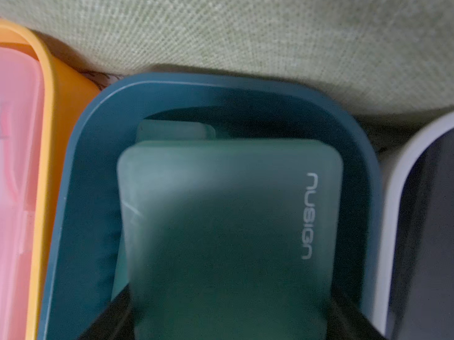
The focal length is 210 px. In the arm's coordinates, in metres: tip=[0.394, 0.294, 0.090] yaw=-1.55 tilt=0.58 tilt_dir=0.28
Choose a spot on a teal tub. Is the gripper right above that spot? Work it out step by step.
Teal tub: at (90, 126)
Spot straight below the gripper: (236, 268)
Gap right in the image ≈ -0.087 m
Gap up in the image ≈ 0.073 m
Image right, in the arm's axes = (cos(yaw), sin(yaw)) = (cos(-1.55), sin(-1.55)) = (0.021, -1.000)
Image up, in the arm's axes = (-sin(yaw), cos(yaw)) = (1.000, 0.021)
Move = gap right · image right + gap up · image up = -0.087 · (0.021, -1.000) + 0.073 · (1.000, 0.021) = (0.071, 0.089) m
New position = tip + move = (0.394, 0.294) + (0.071, 0.089) = (0.465, 0.383) m
Distance to move = √(0.071² + 0.089²) = 0.114 m
Lined up (within 0.02 m)? 0.114 ≥ 0.02, so no
